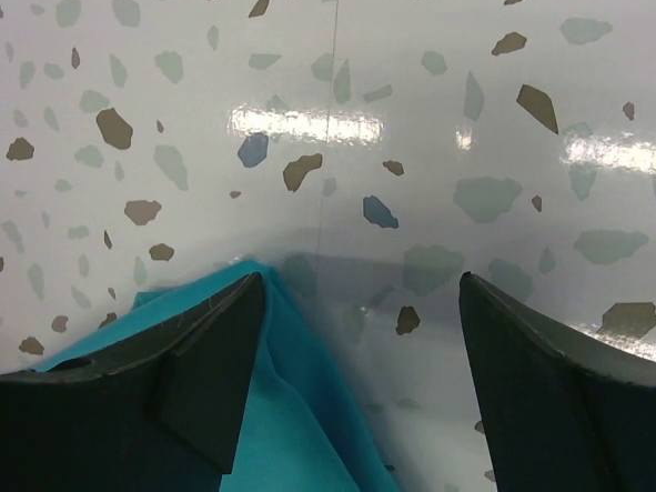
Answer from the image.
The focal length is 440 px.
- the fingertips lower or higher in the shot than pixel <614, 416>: higher
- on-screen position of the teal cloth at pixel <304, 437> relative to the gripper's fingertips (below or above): below
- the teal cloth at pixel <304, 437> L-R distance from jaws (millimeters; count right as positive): -21
